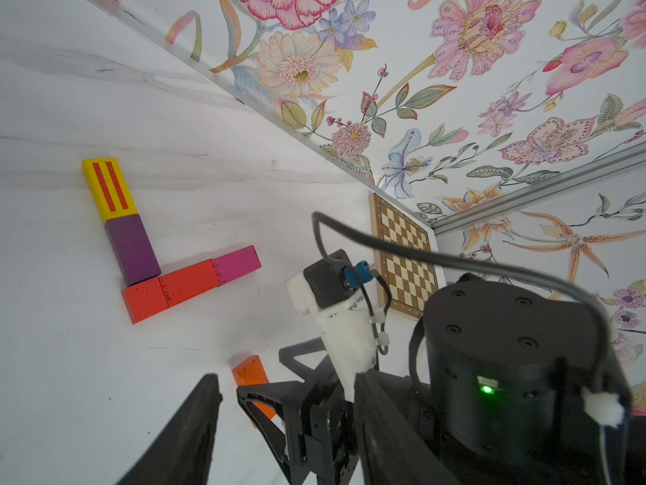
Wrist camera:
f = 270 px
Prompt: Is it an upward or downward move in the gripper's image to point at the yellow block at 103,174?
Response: up

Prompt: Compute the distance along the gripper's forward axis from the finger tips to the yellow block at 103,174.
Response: around 7.5 inches

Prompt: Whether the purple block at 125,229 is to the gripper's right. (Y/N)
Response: N

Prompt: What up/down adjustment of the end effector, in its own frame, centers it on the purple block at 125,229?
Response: down by 0.8 inches

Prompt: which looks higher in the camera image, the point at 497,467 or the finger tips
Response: the finger tips

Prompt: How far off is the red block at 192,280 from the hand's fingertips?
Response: around 8.1 inches

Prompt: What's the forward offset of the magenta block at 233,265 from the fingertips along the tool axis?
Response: around 8.0 inches

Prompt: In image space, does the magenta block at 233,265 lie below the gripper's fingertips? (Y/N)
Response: N

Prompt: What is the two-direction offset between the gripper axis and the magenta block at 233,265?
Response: left by 2.5 inches, down by 3.2 inches

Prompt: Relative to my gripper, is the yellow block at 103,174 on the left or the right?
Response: left

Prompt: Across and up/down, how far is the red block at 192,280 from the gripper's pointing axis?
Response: left by 3.8 inches, down by 2.9 inches

